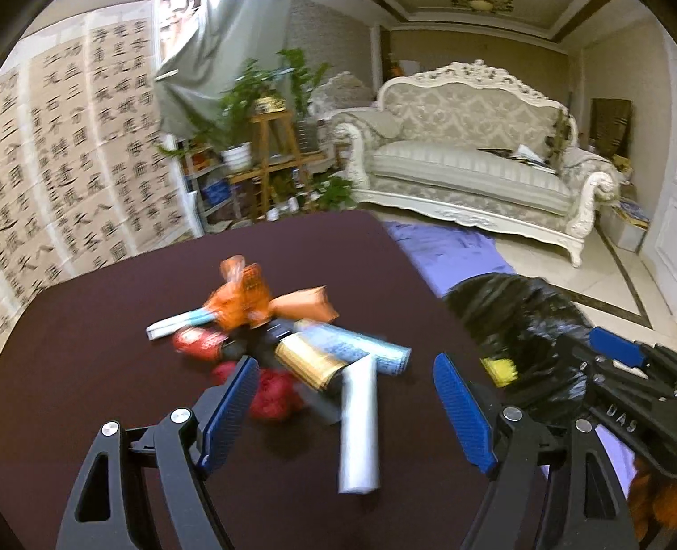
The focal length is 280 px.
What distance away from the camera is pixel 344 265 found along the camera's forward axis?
0.304 meters

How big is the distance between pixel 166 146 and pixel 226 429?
1.271 metres

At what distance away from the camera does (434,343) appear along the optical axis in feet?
0.680

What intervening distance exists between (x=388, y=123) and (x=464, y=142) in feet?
1.912

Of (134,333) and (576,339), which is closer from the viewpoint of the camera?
(576,339)

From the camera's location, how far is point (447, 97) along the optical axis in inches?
65.74

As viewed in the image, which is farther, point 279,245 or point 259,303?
point 279,245

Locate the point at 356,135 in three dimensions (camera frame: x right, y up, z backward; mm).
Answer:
(110, 880, -1561)

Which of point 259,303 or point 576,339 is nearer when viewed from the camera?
point 576,339

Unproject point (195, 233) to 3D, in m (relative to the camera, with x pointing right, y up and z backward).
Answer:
(-0.705, 0.212, -1.213)

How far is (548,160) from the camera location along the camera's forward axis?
1389 millimetres

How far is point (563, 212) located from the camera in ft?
3.747

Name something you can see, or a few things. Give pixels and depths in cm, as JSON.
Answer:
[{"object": "orange wrapper", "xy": [244, 296], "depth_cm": 20.5}, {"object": "white roll", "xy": [360, 430], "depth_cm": 14.2}, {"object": "dark brown table", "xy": [119, 346], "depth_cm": 21.9}, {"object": "blue-patterned tube", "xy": [360, 348], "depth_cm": 19.2}, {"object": "gold can", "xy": [309, 363], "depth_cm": 17.7}]

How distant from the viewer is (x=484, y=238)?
1492mm

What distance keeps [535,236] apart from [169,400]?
1776 millimetres

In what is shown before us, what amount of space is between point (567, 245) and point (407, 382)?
5.615ft

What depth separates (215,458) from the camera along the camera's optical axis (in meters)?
0.060

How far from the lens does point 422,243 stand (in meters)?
1.494
